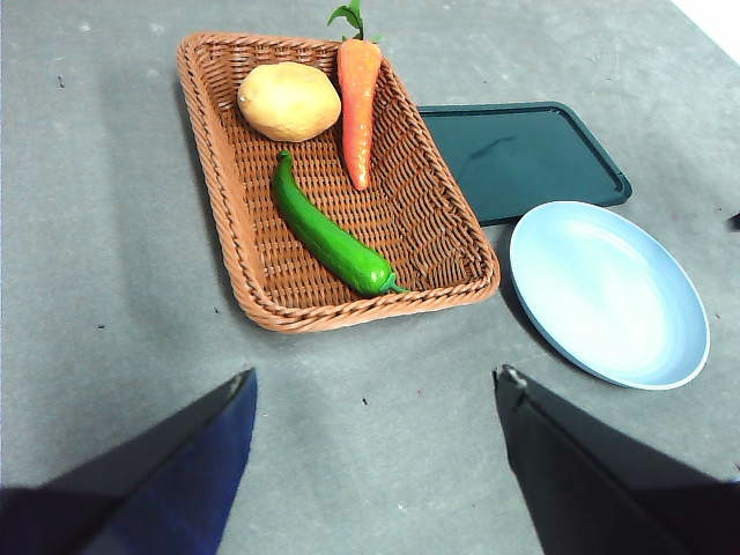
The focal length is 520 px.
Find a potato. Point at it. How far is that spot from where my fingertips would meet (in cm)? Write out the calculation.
Where the fingertips would meet: at (378, 384), depth ~ 13.3 cm
Potato: at (290, 101), depth ~ 42.2 cm
Forward = object depth - fingertip depth = 42.2 - 13.3 = 28.9 cm
Right of the fingertips ~ -7.0 cm
Down from the fingertips ~ -16.9 cm
Total distance = sqrt(forward**2 + right**2 + down**2) = sqrt(28.9**2 + (-7.0)**2 + (-16.9)**2) = 34.2 cm
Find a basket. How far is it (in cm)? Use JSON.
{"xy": [231, 220], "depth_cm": 34.3}
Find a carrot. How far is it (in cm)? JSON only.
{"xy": [356, 110], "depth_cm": 45.7}
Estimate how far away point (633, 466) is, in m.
0.082
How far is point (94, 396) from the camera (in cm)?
31.5
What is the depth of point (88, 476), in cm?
8.0
